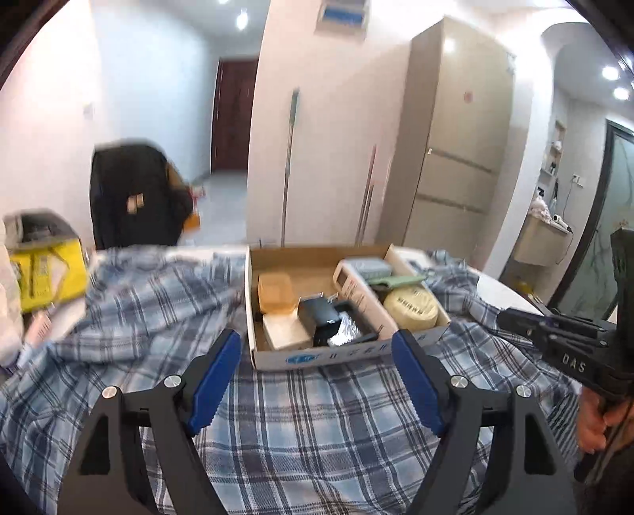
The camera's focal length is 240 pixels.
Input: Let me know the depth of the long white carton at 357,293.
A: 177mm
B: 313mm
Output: B
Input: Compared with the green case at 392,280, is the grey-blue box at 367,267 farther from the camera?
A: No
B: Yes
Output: B
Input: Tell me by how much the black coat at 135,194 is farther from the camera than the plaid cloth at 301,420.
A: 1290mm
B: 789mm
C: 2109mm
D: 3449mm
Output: B
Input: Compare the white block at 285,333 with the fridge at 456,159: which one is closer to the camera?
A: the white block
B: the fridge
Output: A
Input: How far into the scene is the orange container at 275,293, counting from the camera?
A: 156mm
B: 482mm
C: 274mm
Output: C
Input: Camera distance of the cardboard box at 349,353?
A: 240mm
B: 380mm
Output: A
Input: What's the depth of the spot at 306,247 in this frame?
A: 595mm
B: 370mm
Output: B
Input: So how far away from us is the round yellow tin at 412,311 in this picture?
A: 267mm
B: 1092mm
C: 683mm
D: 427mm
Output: A
